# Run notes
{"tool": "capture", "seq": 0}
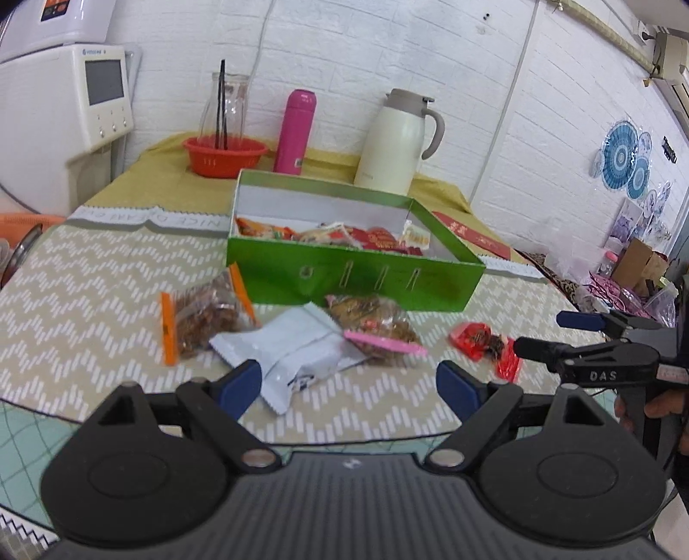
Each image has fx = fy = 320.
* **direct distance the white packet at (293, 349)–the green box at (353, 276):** 10.7 cm
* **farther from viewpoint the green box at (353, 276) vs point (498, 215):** Point (498, 215)
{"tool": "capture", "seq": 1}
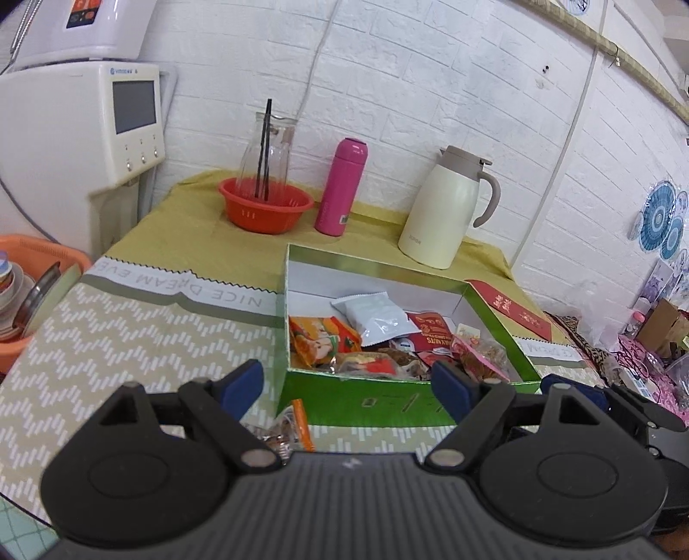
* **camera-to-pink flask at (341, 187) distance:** 61.1 cm
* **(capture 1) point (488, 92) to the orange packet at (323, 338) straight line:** 68.2 cm
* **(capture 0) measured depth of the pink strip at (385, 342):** 25.0 cm
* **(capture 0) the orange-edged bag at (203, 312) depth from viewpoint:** 21.8 cm
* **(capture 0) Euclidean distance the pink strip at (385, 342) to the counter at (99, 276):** 29.3 cm
